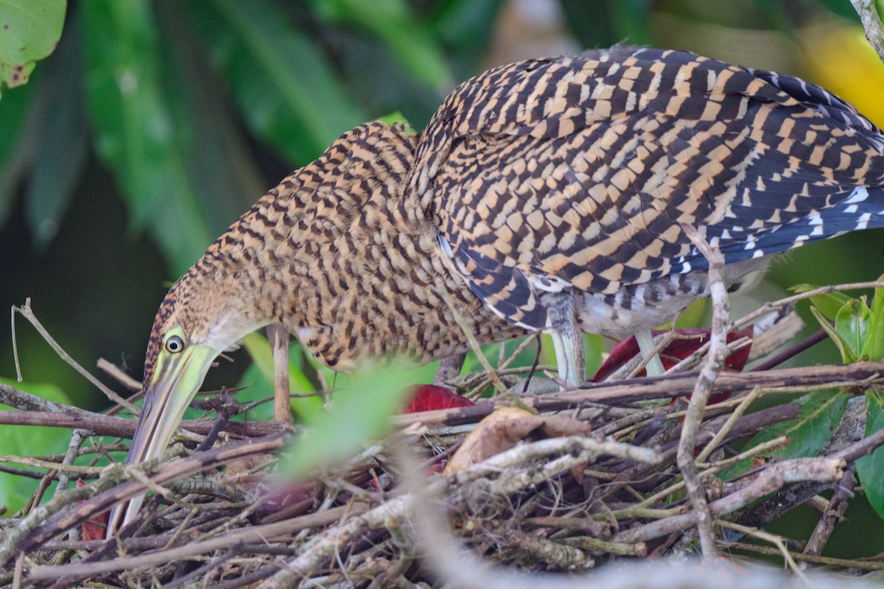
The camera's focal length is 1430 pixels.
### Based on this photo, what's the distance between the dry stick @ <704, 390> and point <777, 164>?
About 20.0 centimetres

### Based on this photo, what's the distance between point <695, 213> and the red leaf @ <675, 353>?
About 13.0 centimetres

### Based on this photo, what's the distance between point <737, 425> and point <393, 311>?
About 23.0 centimetres

